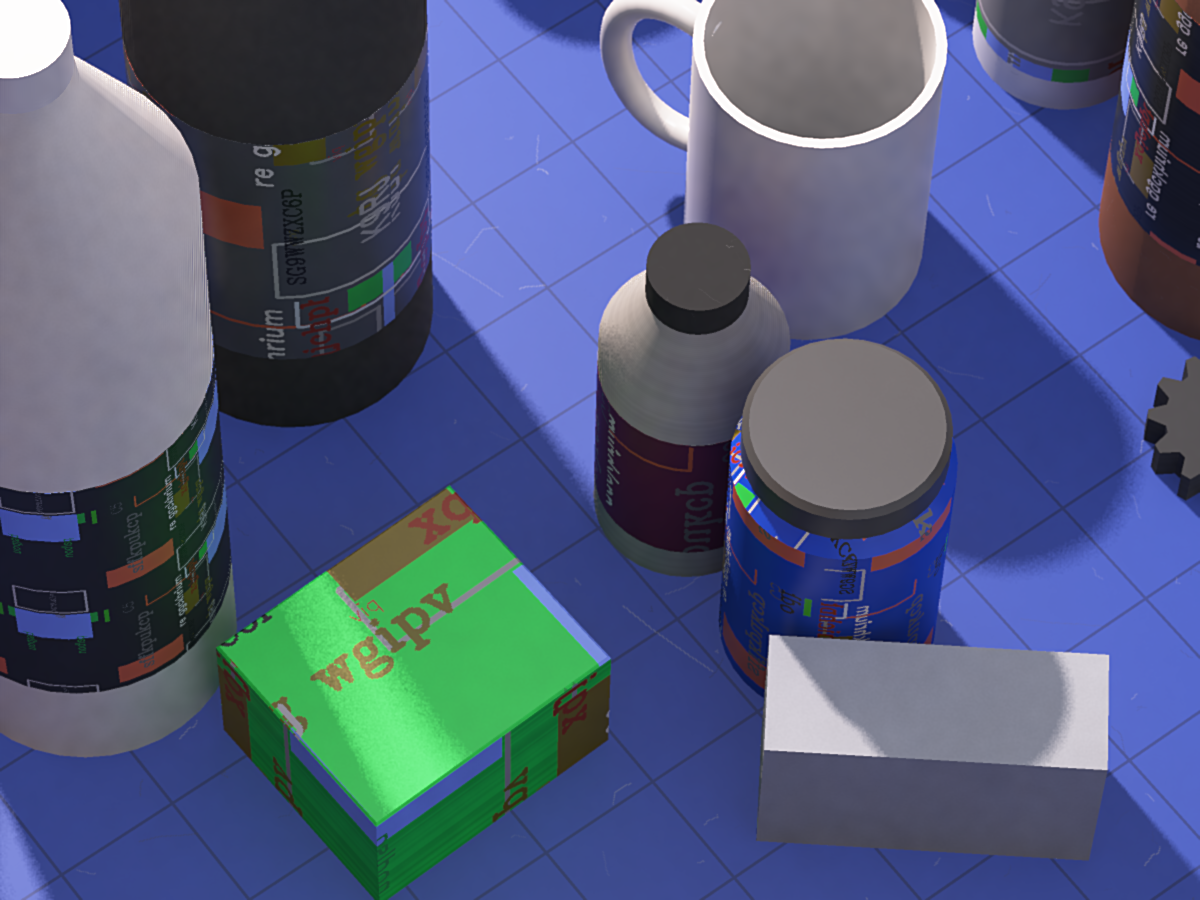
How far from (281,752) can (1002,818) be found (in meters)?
0.211

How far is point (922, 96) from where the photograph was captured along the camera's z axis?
1.607 metres

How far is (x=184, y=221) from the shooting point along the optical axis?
56.09 inches

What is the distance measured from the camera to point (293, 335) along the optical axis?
1.624m

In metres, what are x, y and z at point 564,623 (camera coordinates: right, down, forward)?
(-0.010, 0.050, 1.576)

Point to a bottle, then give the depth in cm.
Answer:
[678, 396], 156.3 cm

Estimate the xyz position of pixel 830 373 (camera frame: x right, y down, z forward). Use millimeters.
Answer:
(66, -22, 1540)

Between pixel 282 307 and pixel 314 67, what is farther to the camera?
pixel 282 307

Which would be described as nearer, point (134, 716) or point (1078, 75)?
point (134, 716)

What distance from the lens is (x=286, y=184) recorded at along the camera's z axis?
61.18 inches

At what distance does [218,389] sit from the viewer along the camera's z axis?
166.1 centimetres

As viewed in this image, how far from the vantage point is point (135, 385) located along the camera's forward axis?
1.446 m

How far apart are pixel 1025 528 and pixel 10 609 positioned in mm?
320

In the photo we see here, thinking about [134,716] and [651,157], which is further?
[651,157]

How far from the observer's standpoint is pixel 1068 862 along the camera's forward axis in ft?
5.239

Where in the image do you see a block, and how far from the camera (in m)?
(932, 747), 1.550 m

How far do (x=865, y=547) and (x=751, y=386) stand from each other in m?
0.066

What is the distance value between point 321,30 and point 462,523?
17.3 centimetres

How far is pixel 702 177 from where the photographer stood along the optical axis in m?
1.648
